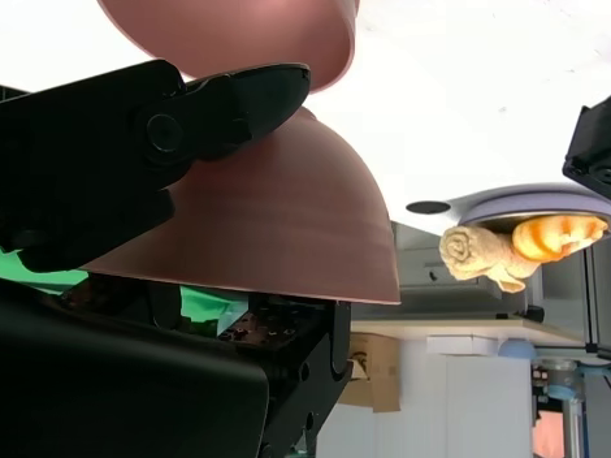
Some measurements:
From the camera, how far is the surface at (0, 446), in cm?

Close to 6.1 cm.

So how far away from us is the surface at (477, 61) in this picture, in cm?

The camera is 36.7 cm from the surface at (477, 61).

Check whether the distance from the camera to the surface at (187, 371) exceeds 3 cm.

yep

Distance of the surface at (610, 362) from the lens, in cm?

Roughly 193.8 cm.

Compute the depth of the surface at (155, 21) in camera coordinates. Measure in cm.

The surface at (155, 21) sits about 25.7 cm away.

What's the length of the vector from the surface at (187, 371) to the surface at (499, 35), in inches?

That's roughly 13.0 in.

